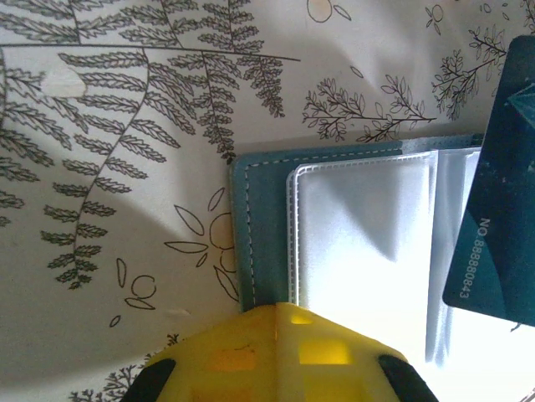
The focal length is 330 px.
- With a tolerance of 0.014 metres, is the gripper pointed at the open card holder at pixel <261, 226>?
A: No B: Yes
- A
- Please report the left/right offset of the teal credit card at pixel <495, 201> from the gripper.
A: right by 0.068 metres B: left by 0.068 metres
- A
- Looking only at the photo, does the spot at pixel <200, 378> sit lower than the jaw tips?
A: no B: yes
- B
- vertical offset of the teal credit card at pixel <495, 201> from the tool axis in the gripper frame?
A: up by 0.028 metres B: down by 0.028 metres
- A
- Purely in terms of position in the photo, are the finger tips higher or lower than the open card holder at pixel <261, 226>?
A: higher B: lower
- B
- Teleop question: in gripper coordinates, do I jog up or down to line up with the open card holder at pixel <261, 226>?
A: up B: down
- A
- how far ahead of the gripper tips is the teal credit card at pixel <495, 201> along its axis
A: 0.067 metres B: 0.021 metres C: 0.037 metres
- B
